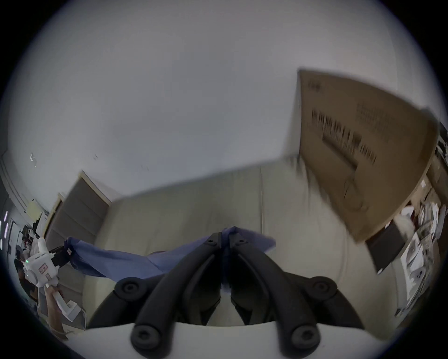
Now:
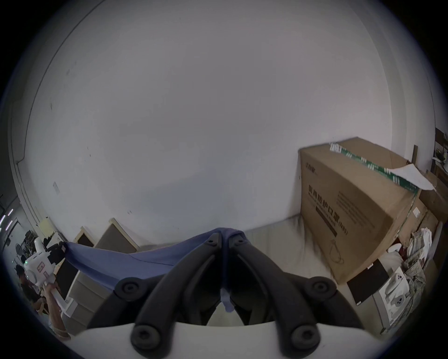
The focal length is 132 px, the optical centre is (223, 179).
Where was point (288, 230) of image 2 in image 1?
[286, 171]
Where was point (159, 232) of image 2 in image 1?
[128, 178]
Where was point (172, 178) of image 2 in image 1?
[138, 99]
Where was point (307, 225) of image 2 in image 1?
[308, 167]
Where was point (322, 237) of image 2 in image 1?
[332, 178]
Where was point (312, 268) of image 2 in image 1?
[322, 219]
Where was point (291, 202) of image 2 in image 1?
[288, 137]
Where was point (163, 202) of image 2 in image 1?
[128, 135]
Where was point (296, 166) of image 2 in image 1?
[296, 89]
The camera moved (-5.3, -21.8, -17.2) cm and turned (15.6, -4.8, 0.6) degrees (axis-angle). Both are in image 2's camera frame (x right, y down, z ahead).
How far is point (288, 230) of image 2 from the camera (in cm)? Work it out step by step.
Same point in image 1: (286, 171)
Lens distortion: too large to triangulate
Depth by eye ≈ 77.9 cm
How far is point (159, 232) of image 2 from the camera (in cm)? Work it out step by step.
Same point in image 1: (128, 178)
Lens distortion: too large to triangulate
Depth by eye ≈ 93.3 cm
